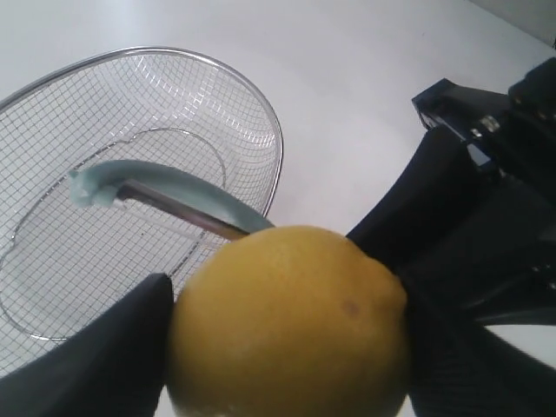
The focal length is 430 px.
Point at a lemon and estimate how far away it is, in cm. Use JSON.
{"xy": [288, 326], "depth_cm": 8.4}
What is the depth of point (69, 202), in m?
0.35
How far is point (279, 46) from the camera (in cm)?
50.1
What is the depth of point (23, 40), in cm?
43.6
